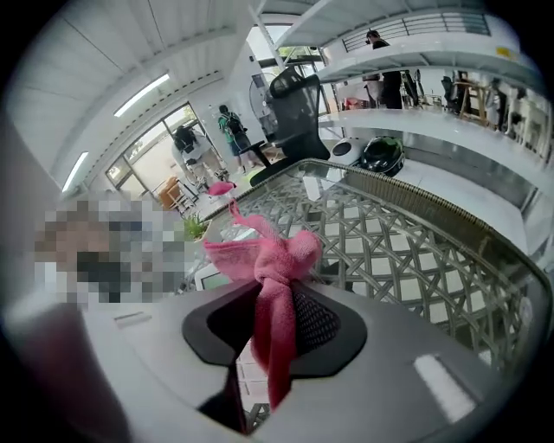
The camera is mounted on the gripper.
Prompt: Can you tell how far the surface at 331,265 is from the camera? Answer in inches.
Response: Roughly 5.9 inches.

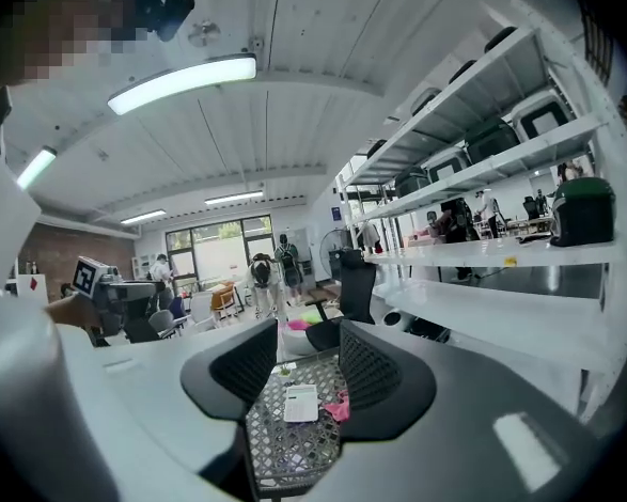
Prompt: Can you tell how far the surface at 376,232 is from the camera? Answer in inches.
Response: Roughly 208.0 inches.

